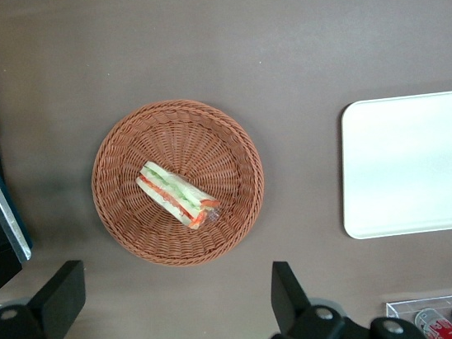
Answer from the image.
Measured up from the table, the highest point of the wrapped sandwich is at 0.127 m.
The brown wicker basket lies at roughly 0.569 m from the camera.
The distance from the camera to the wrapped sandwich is 0.487 m.
